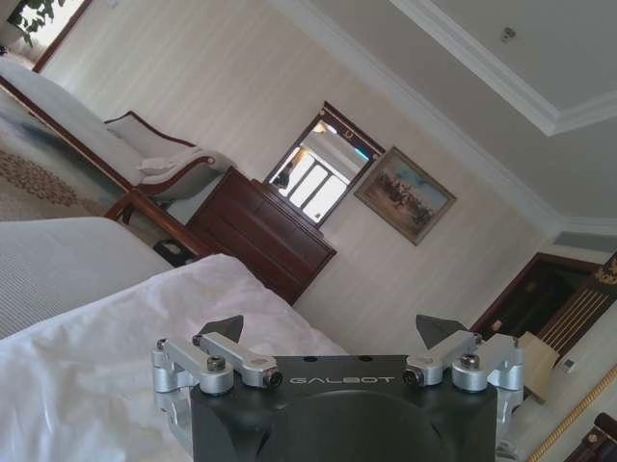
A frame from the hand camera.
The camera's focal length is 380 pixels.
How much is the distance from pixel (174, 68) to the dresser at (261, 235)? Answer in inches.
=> It comes to 73.6 inches.
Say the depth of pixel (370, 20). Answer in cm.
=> 301.3 centimetres or so.
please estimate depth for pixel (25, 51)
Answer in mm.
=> Maybe 4155 millimetres.
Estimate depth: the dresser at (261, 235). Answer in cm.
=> Depth: 329.4 centimetres.
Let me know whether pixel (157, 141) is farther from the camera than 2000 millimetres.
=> yes
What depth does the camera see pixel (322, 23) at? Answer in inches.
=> The depth is 138.9 inches.
